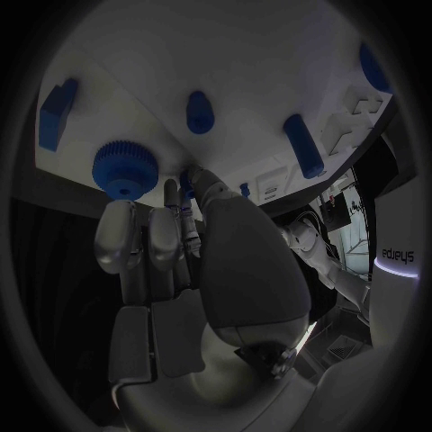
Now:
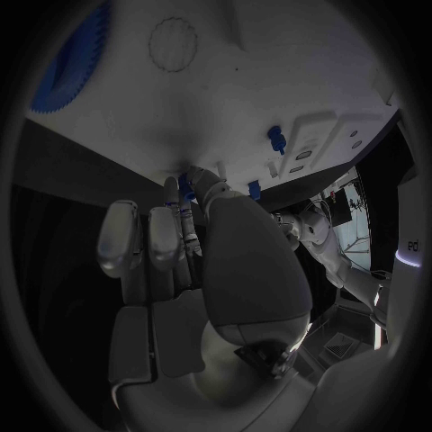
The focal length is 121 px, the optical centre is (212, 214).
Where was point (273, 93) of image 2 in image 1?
[236, 172]
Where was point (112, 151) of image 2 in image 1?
[151, 202]
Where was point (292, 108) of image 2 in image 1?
[251, 173]
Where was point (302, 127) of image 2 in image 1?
[261, 181]
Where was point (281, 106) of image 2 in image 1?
[244, 175]
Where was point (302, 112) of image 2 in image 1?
[260, 172]
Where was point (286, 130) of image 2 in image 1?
[252, 181]
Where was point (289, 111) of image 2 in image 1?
[250, 175]
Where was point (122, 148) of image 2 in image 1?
[157, 201]
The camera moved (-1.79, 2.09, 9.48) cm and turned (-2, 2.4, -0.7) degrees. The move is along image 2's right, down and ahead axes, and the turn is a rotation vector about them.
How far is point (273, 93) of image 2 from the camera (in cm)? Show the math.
Match in image 1: (236, 172)
Lens distortion: too large to triangulate
Estimated depth ≈ 6.6 cm
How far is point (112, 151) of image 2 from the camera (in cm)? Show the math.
Match in image 1: (151, 202)
Lens distortion: too large to triangulate
Estimated depth ≈ 7.8 cm
